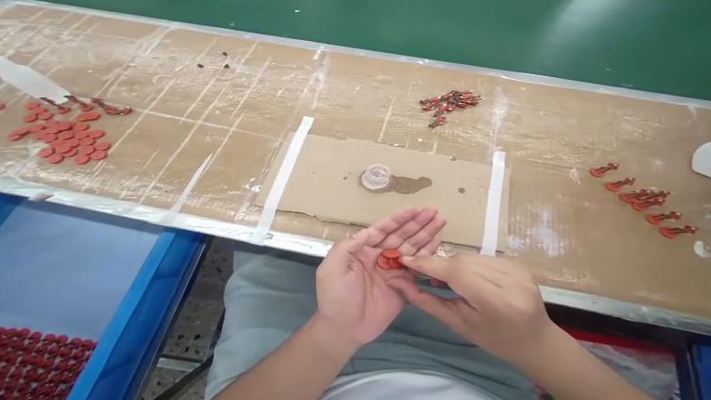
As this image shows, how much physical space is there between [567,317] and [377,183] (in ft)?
2.948

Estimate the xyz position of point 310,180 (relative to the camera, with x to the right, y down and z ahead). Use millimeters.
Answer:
(-58, -33, 365)

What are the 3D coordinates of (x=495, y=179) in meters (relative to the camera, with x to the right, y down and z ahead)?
(0.180, -0.037, 0.378)

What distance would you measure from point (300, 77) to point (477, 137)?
29.3 centimetres

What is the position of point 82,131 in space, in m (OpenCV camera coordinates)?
(-0.386, -0.129, 0.394)

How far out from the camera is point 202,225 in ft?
1.168

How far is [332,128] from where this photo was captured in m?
0.397

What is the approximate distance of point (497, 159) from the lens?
15.46 inches

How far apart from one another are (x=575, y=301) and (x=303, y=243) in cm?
31.0

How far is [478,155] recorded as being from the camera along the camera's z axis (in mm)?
392

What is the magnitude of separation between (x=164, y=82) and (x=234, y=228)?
1.085 feet

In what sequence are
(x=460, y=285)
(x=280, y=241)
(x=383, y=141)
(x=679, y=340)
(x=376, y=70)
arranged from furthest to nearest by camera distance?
(x=679, y=340), (x=376, y=70), (x=383, y=141), (x=280, y=241), (x=460, y=285)

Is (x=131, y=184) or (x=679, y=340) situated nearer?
(x=131, y=184)

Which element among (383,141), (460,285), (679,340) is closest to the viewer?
(460,285)

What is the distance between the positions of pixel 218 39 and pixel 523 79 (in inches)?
20.23

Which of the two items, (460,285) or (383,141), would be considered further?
(383,141)

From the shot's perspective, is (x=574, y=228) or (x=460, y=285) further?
(x=574, y=228)

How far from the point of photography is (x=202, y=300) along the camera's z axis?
3.534ft

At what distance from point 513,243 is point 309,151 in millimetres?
292

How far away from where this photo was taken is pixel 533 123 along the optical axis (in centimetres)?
41.8

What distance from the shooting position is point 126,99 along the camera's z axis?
0.413 m

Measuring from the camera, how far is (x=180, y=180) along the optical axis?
372 mm

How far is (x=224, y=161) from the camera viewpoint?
1.247 feet
